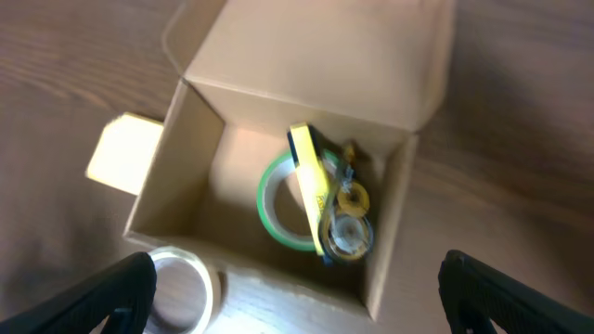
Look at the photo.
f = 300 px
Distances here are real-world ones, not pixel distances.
- distance from the point at (217, 319) to the point at (453, 75): 14.1 in
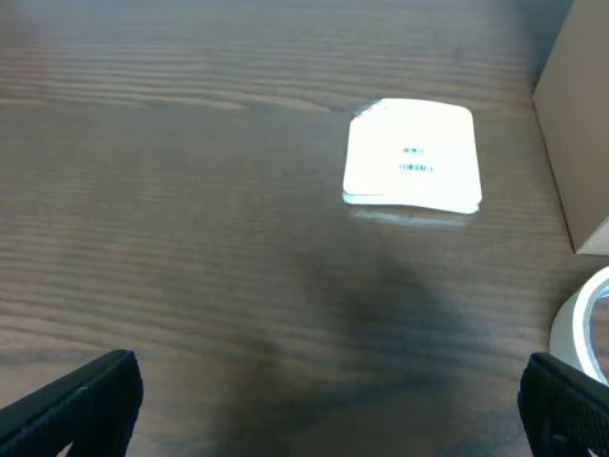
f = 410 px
- distance from the point at (466, 136) to the point at (208, 117): 7.0 in
